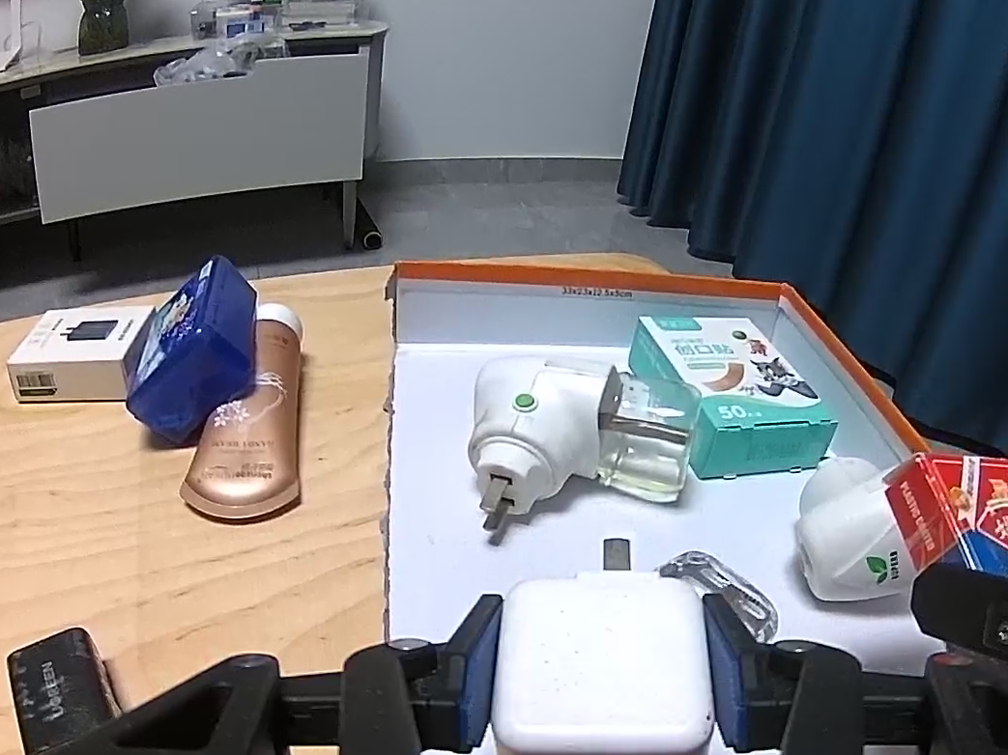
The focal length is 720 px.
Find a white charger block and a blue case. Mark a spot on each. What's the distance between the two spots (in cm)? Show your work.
White charger block: at (602, 672), depth ≈ 12.0 cm
Blue case: at (191, 349), depth ≈ 26.7 cm
Gap across the image ≈ 19.2 cm
Depth gap = 26.7 - 12.0 = 14.7 cm
Straight-line distance = √(gap across the image² + depth gap²) = √(19.2² + 14.7²) = 24.2 cm
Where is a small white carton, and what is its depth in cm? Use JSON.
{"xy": [80, 353], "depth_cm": 29.1}
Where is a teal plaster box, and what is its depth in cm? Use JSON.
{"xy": [728, 392], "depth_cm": 33.1}
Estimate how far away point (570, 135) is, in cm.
173.7
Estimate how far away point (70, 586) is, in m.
0.22
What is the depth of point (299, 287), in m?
0.42
